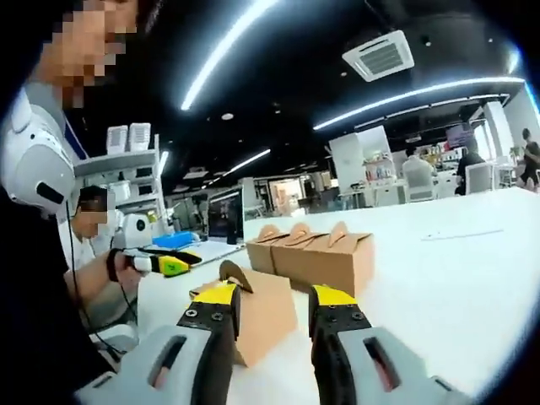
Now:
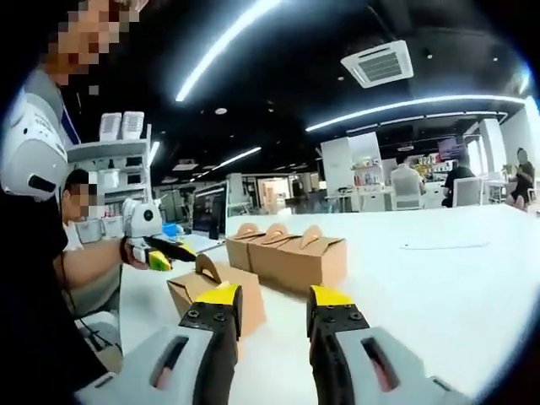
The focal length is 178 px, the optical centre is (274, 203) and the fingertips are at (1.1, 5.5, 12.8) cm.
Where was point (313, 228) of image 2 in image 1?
[340, 224]
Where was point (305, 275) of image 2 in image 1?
[336, 274]
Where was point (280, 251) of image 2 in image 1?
[307, 251]
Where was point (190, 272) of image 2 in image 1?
[214, 280]
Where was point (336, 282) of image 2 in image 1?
[367, 280]
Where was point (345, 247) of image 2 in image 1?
[373, 242]
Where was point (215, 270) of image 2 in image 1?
[244, 276]
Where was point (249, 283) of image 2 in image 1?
[277, 286]
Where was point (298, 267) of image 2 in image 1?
[327, 267]
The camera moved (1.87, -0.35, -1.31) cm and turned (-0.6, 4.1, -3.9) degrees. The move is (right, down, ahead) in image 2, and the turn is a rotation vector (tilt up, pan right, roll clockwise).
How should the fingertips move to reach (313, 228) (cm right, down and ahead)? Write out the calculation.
Same point in image 1: (340, 224)
Lens distortion: too large to triangulate
Estimated depth ≈ 31.2 cm
Right of the camera ≈ 7.0 cm
Down from the camera ≈ 4.4 cm
Offset = (right, down, depth) - fingertips = (7.0, 4.4, 31.2) - (1.1, 5.5, 12.8) = (5.9, -1.1, 18.4) cm
If I closed now, would that point be between the fingertips? no
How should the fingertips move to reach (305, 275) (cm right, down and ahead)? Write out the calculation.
Same point in image 1: (336, 274)
Lens distortion: too large to triangulate
Estimated depth ≈ 27.1 cm
Right of the camera ≈ 5.2 cm
Down from the camera ≈ 11.7 cm
Offset = (right, down, depth) - fingertips = (5.2, 11.7, 27.1) - (1.1, 5.5, 12.8) = (4.1, 6.2, 14.3) cm
If I closed now, would that point be between the fingertips? no
